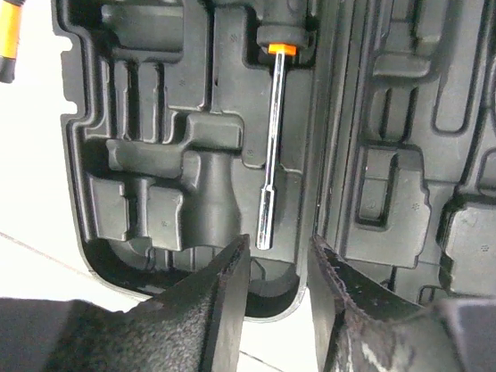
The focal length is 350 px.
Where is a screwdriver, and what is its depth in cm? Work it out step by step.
Pixel: (281, 50)
Opposite edges: (269, 248), (282, 44)
Size in pixels = sqrt((282 - 269)**2 + (248 - 44)**2) = 204 px
Physical size ~ 10.6 cm
Depth = focal length * physical size / size in pixels = 350 * 10.6 / 204 = 18.2 cm
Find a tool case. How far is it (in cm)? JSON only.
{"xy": [420, 154], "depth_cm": 17.3}
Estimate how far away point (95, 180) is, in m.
0.212
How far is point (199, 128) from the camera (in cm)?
20.2
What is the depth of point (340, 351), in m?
0.064
